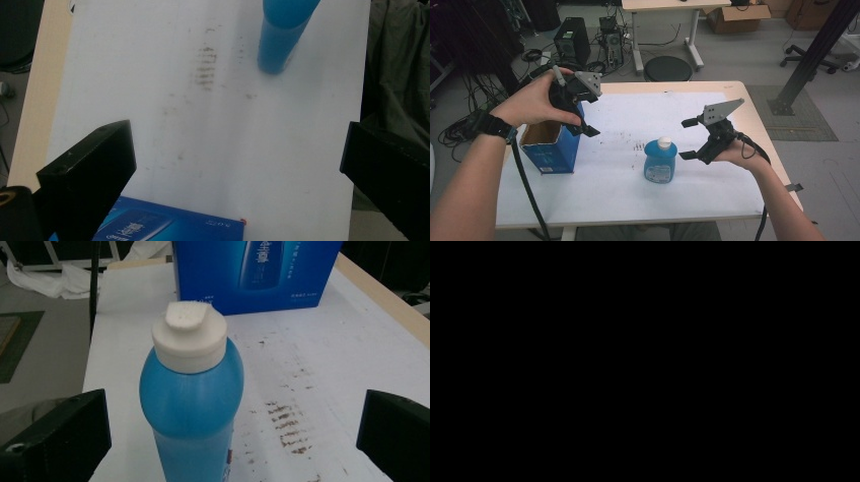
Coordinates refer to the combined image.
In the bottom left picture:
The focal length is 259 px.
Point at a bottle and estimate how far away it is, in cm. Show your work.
Location: (194, 419)
Endpoints: (142, 403), (233, 418)
Apparent span = √((233 - 142)² + (418 - 403)²) = 92 px
Actual span ≈ 4.2 cm
Distance from the camera = focal length × actual span / apparent span = 259 × 4.2 / 92 = 11.8 cm
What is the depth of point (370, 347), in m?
0.391
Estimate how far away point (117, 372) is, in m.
0.353
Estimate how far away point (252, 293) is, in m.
0.416
